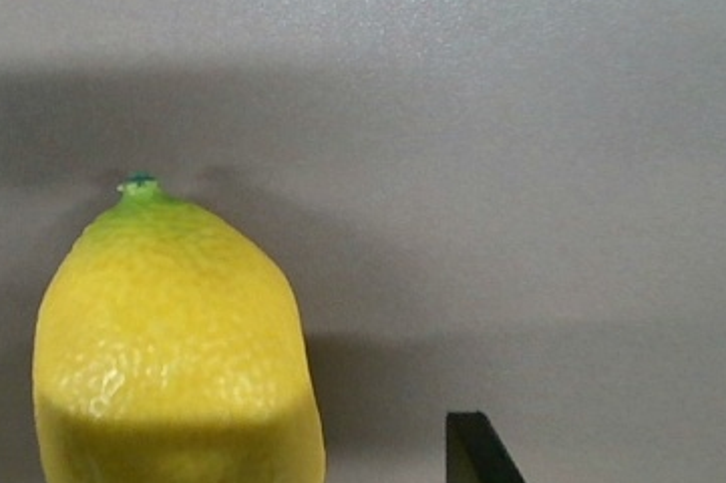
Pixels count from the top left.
Prompt: which way in the cam pic up or down so the jaws face the lemon
Response: up

Prompt: Camera-to-lemon range in cm? Digits only.
Response: 15.0

